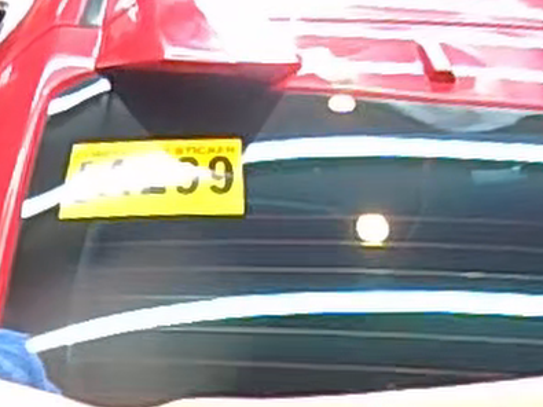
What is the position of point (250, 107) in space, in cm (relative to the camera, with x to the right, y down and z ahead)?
(-1.9, -8.6, 93.7)

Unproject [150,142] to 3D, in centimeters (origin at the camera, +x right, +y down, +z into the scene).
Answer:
(-9.6, -4.9, 82.9)

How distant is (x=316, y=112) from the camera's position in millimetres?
923

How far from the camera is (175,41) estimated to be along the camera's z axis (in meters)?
0.896

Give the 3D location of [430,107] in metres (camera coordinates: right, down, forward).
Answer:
(0.130, -0.081, 0.893)

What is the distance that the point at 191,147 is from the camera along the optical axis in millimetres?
826

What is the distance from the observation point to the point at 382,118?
884mm

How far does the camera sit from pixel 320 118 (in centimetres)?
92.7

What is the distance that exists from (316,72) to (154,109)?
0.152 meters

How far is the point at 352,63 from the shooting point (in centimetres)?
95.4

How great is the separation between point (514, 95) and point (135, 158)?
326 millimetres

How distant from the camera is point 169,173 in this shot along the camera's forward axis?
0.819 m

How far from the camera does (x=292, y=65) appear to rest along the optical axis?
3.038ft

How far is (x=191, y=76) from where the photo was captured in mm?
946
